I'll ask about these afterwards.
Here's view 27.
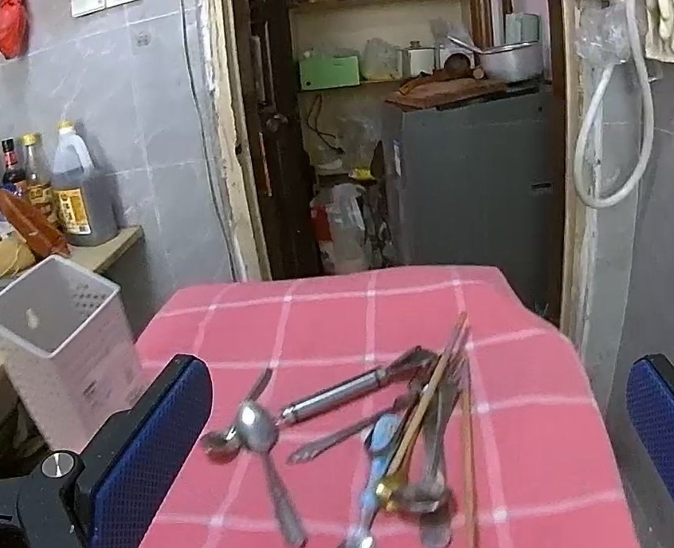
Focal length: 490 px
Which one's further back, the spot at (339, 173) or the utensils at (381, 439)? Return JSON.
{"value": "spot at (339, 173)"}

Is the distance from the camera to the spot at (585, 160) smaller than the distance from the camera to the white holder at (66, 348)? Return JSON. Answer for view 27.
{"value": false}

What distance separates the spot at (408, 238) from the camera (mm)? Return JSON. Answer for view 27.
{"value_mm": 1438}

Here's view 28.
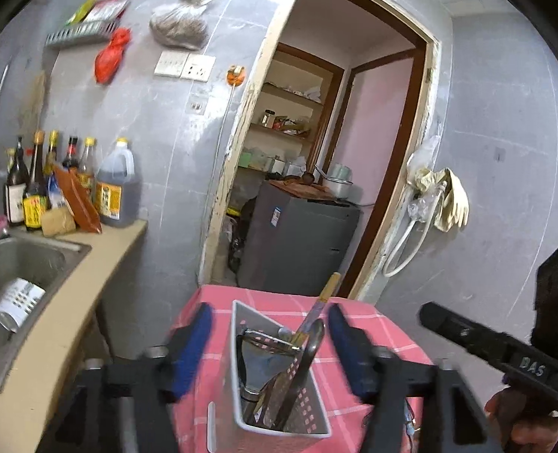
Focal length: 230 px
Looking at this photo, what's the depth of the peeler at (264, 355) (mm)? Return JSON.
{"value_mm": 194}

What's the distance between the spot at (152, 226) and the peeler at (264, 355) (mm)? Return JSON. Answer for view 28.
{"value_mm": 627}

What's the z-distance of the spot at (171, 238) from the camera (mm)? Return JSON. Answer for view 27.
{"value_mm": 1013}

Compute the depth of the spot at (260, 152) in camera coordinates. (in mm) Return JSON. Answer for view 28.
{"value_mm": 1998}

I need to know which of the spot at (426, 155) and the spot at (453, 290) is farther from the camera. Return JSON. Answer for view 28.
{"value": "spot at (426, 155)"}

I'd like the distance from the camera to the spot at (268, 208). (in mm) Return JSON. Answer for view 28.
{"value_mm": 1379}

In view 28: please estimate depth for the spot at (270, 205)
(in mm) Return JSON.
{"value_mm": 1373}

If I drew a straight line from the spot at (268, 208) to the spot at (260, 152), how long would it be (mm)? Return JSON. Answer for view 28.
{"value_mm": 839}

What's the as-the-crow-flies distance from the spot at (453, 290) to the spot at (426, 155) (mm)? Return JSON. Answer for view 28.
{"value_mm": 558}

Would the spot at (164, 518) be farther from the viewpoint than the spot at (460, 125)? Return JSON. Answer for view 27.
{"value": false}

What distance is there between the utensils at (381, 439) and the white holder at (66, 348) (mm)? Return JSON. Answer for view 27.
{"value_mm": 256}

